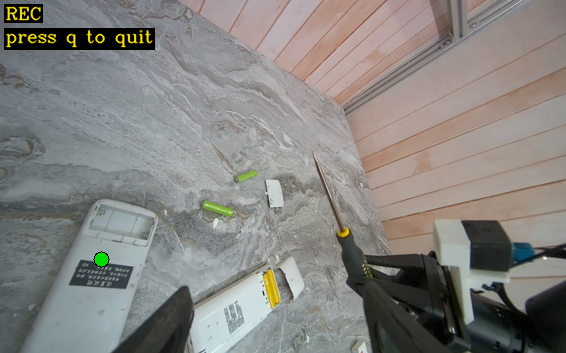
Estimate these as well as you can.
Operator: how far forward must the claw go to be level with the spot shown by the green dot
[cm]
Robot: 6.2
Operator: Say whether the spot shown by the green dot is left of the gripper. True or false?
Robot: true
